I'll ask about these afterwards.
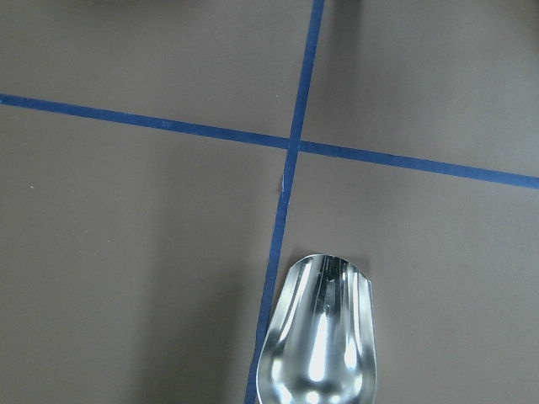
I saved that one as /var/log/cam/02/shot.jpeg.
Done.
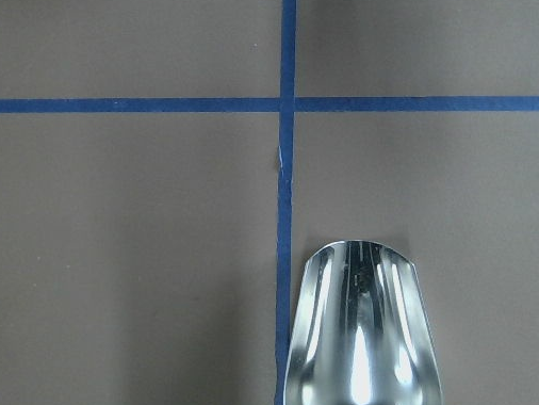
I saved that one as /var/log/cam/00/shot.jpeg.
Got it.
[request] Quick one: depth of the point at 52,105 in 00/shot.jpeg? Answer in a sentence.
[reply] Looking through the camera, the point at 52,105 in 00/shot.jpeg is about 35.8 centimeters away.
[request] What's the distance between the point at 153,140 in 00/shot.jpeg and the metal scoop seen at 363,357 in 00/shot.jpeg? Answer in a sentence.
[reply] Taking depth into account, the point at 153,140 in 00/shot.jpeg and the metal scoop seen at 363,357 in 00/shot.jpeg are 20.7 centimeters apart.
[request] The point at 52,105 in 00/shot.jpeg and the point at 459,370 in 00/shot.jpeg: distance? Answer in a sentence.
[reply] As the crow flies, the point at 52,105 in 00/shot.jpeg to the point at 459,370 in 00/shot.jpeg is 34.4 centimeters.
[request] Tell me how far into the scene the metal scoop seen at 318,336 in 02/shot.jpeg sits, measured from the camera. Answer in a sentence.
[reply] The camera sees the metal scoop seen at 318,336 in 02/shot.jpeg at a depth of 33.2 centimeters.
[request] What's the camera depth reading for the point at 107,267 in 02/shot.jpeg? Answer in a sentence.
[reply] The distance from the camera to the point at 107,267 in 02/shot.jpeg comes out to 36.9 centimeters.
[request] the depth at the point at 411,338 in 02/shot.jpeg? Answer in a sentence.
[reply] The estimated depth of the point at 411,338 in 02/shot.jpeg from the camera is 35.0 centimeters.
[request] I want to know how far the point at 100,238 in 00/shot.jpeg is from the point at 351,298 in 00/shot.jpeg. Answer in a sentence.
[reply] The direct distance between the point at 100,238 in 00/shot.jpeg and the point at 351,298 in 00/shot.jpeg works out to 18.3 centimeters.
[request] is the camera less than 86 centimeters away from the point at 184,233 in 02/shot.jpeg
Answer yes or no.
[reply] Yes.
